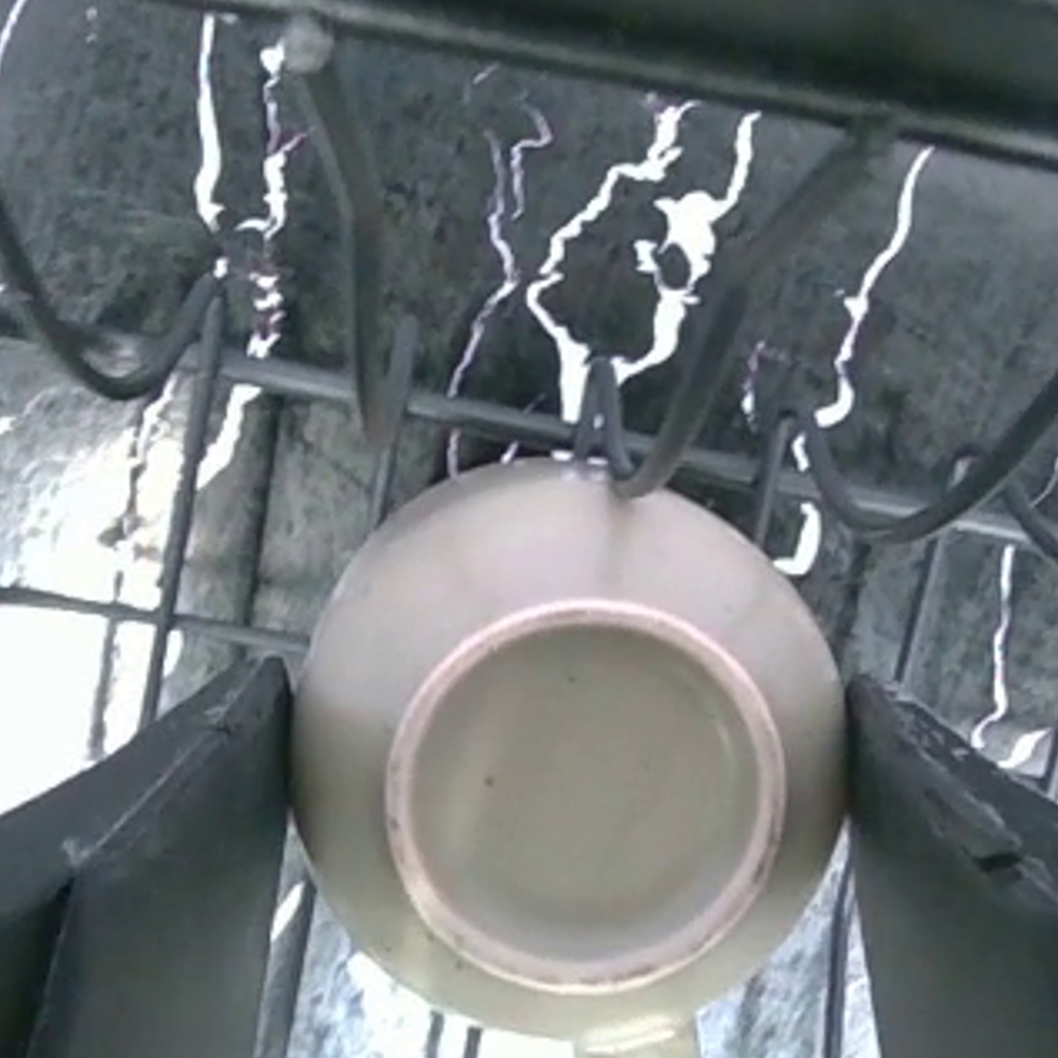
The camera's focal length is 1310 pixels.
- the upturned mug at column 585, row 796 breadth: 5.4 centimetres
